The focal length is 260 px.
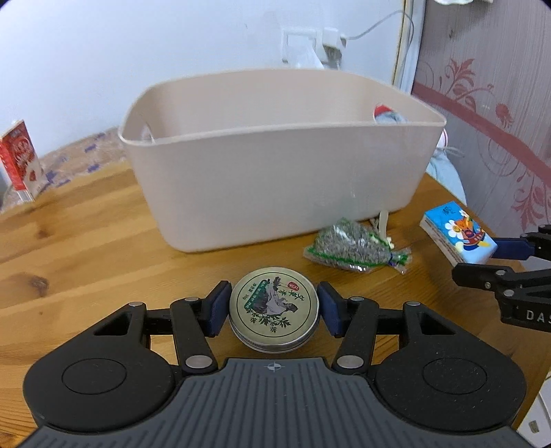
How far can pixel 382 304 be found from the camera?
0.197 meters

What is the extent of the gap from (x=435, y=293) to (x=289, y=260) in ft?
0.476

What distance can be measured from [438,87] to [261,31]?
20.70 inches

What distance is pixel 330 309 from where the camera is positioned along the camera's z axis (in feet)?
0.372

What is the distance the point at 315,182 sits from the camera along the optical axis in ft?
0.618

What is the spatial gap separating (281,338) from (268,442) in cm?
8.5

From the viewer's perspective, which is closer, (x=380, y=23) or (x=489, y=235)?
(x=489, y=235)

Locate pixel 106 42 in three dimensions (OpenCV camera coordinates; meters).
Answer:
(-0.348, -0.380, 0.339)

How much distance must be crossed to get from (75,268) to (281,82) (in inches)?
13.51

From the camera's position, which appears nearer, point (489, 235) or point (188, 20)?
point (489, 235)

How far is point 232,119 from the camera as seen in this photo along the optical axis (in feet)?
1.082

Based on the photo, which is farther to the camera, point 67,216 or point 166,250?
point 67,216

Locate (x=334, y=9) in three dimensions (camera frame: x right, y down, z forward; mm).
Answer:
(152, -552, 466)

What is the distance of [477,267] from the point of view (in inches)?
5.81

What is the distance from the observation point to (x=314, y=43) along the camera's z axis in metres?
0.524

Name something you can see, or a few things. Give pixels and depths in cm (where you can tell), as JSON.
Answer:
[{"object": "large beige plastic bin", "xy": [276, 179], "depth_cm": 17.6}, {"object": "red carton", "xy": [21, 160]}, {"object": "round metal tin", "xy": [274, 307], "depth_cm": 12.9}, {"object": "small pale spoon", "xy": [382, 222], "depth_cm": 24.5}, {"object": "wooden table", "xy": [86, 269], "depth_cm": 20.9}]

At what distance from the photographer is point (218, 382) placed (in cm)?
5.3

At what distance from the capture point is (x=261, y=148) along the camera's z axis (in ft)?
0.499
